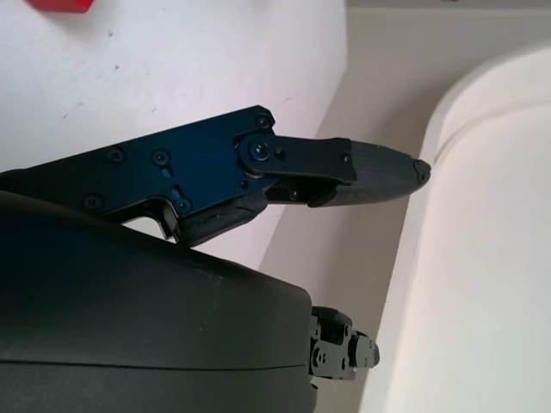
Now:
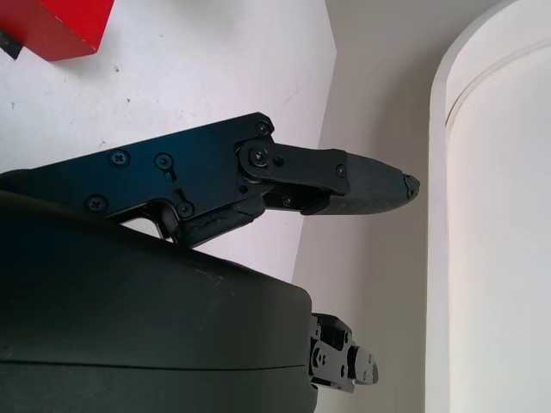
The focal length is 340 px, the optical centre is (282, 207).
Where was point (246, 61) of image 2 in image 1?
[251, 53]
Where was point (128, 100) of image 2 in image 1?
[117, 67]
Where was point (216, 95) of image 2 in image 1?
[212, 81]
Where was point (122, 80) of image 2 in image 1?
[114, 45]
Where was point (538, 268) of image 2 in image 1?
[489, 313]
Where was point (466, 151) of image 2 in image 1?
[449, 187]
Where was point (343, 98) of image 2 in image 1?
[343, 110]
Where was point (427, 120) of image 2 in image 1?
[419, 149]
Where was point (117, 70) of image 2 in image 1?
[110, 35]
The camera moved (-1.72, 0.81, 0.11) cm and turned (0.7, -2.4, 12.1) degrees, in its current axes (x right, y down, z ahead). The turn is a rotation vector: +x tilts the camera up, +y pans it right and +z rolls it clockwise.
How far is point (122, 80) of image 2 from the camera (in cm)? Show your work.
Same point in image 1: (114, 45)
Lens distortion: small
With the camera's turn undone = (114, 45) rotated by (-0.7, 2.4, -12.1) degrees = (103, 90)
Disparity in x = 103 − 122 = -19 px
Pixels from centre = 103 − 282 = -179 px
Depth = (focal length × move right − pixels from centre × move ahead) ÷ disparity = (340 × (-1.72) − (-179) × 0.11) ÷ (-19) = (-584.8 − (-19.69)) ÷ (-19) = -565.11 ÷ (-19) = 29.7 cm
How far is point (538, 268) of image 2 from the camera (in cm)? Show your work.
Same point in image 1: (489, 313)
Lens distortion: small
With the camera's turn undone = (489, 313) rotated by (-0.7, 2.4, -12.1) degrees = (529, 272)
Disparity in x = 529 − 538 = -9 px, too small to triangulate
Depth by eye ≈ 64.3 cm
